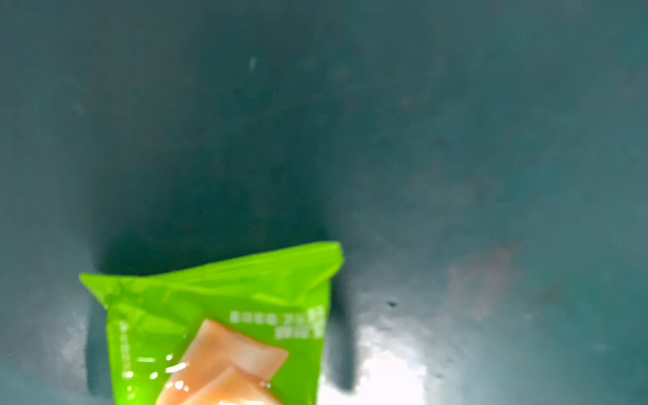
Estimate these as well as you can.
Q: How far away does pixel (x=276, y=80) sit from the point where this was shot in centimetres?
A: Approx. 7.9 cm.
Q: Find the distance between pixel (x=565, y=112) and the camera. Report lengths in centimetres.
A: Approx. 9.4 cm.
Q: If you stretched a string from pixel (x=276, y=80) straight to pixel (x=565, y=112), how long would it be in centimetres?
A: Approx. 5.7 cm.
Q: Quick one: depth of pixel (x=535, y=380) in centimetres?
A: Approx. 11.4 cm.
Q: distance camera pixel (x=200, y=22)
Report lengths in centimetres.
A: Approx. 7.3 cm.
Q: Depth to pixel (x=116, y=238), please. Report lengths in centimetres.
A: Approx. 8.1 cm.
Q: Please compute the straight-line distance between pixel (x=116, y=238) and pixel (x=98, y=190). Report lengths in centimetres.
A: Approx. 1.1 cm.
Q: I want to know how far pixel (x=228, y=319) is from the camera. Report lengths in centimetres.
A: Approx. 7.8 cm.
